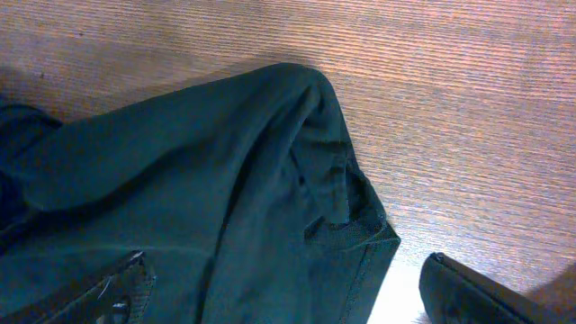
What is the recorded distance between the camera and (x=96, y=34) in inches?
8.70

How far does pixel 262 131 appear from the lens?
207 mm

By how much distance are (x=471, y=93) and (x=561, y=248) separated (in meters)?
0.125

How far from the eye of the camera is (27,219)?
21.7 centimetres

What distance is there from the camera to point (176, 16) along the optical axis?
0.216m

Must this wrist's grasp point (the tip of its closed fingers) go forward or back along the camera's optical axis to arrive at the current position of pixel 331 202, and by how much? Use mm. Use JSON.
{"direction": "forward", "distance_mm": 112}

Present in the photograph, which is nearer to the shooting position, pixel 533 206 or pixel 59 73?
pixel 533 206

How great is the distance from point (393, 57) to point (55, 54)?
0.256 meters

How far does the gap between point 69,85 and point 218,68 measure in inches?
4.64

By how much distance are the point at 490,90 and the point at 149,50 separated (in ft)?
0.813

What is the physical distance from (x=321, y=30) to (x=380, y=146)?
93 millimetres

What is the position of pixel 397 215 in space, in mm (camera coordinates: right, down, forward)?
(80, 39, 209)

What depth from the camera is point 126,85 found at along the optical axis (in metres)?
0.220

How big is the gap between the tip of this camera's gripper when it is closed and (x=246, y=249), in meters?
0.122

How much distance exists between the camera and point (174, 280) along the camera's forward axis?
0.716ft

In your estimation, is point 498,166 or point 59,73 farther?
point 59,73

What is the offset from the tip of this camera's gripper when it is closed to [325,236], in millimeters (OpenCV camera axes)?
(29, 19, 116)

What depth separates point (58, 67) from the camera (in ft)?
0.734

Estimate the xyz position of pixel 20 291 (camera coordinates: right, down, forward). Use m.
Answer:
(-0.203, 0.100, 0.223)

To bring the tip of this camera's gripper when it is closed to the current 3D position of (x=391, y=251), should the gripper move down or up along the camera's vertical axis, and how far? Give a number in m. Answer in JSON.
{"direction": "down", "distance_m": 0.030}

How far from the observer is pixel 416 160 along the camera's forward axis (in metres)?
0.207

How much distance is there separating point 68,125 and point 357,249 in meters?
0.226

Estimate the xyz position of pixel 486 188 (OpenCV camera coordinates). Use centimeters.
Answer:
(14.2, 1.9, 20.4)

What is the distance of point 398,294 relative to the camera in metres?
0.210
